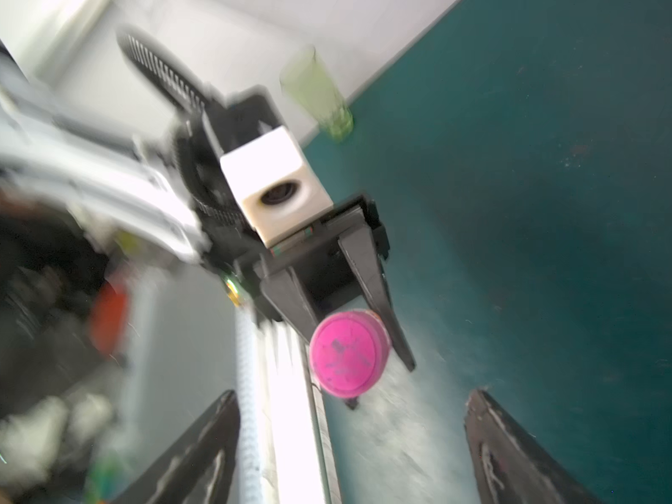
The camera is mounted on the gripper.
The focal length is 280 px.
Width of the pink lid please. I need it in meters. 0.035 m
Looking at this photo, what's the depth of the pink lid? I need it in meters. 0.126 m
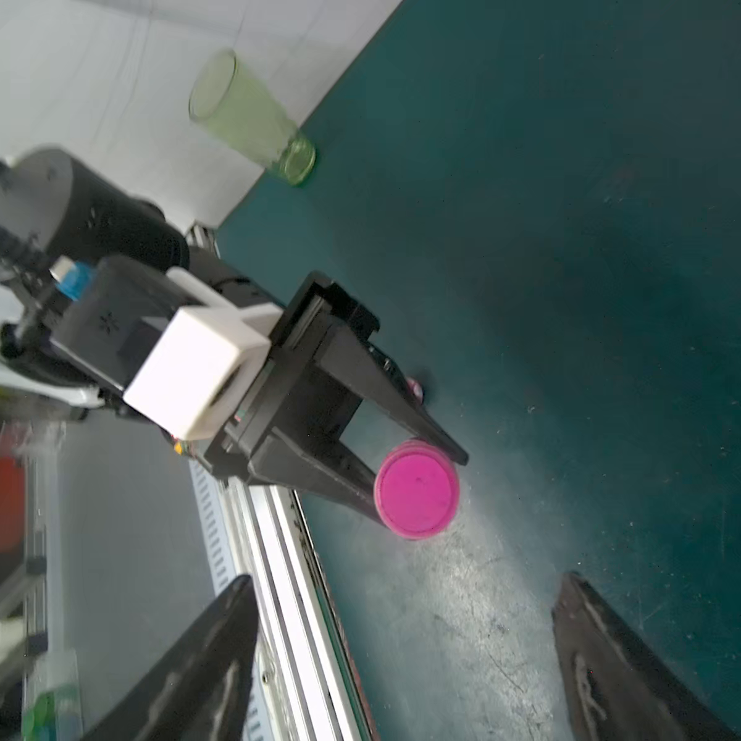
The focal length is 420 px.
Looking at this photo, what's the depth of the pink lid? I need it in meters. 0.156 m
